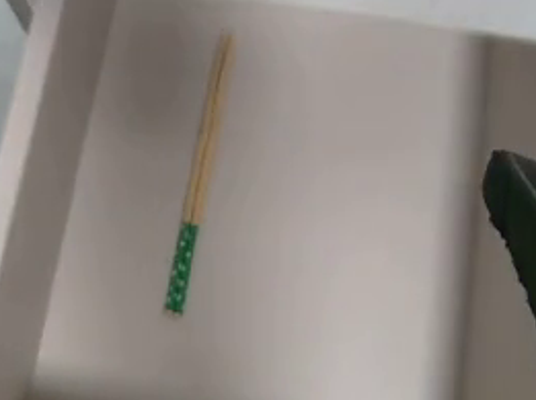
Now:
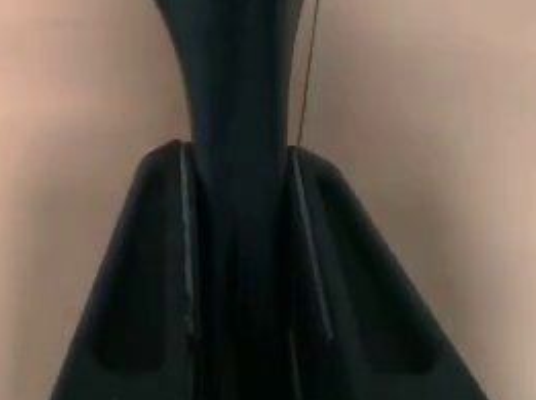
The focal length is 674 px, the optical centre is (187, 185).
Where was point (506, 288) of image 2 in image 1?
out of view
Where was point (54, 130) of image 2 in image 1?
out of view
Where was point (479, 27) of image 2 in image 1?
out of view
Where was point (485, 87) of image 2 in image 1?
out of view
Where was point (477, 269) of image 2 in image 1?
out of view
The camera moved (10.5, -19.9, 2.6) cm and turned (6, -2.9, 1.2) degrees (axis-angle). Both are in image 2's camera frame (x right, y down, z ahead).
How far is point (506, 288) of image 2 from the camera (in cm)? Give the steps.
Same point in image 1: out of view, so can't triangulate
Depth by eye ≈ 16.7 cm
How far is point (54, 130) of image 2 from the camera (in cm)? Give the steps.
Same point in image 1: out of view, so can't triangulate
Depth by eye ≈ 18.8 cm
